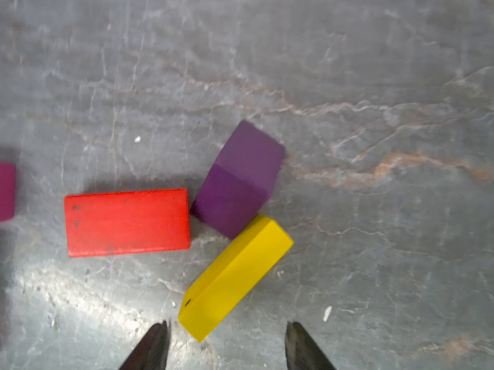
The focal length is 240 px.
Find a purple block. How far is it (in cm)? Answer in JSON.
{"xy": [237, 188], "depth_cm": 11.1}
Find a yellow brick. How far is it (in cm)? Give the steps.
Pixel: (263, 242)
Opposite edges: (184, 326), (279, 225)
Span in the image = sqrt((279 - 184)**2 + (326 - 225)**2) = 139 px
Actual span ~ 6.1 cm
Distance from the camera = focal length * actual span / span in the image = 240 * 6.1 / 139 = 10.5 cm
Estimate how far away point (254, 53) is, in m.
0.134
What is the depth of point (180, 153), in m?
0.133
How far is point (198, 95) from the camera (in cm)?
13.3
